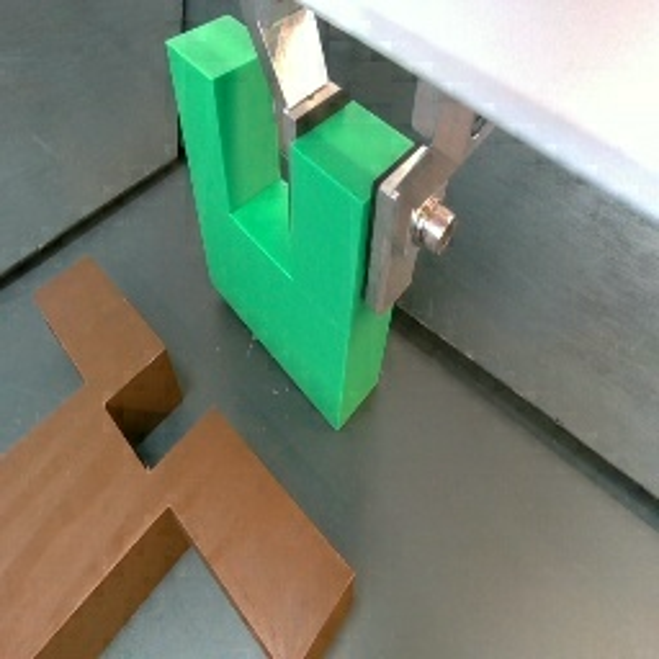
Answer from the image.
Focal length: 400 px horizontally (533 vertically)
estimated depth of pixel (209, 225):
8.2 in
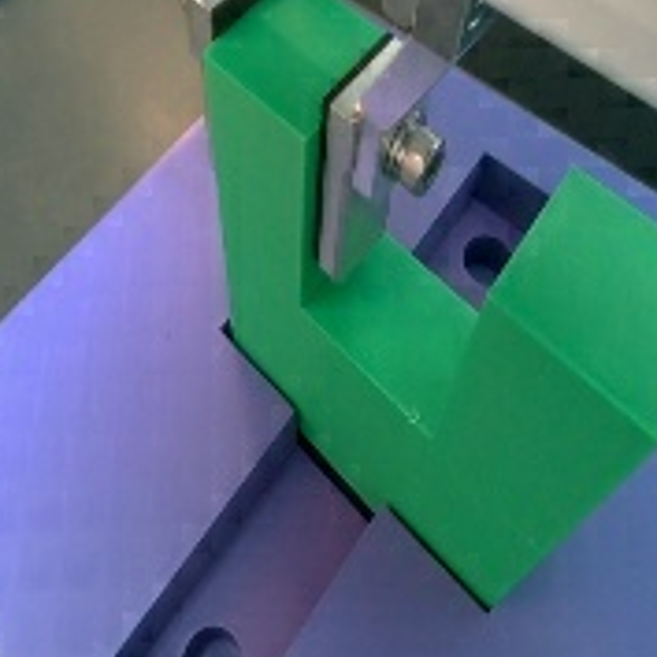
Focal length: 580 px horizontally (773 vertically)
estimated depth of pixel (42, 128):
12.1 in
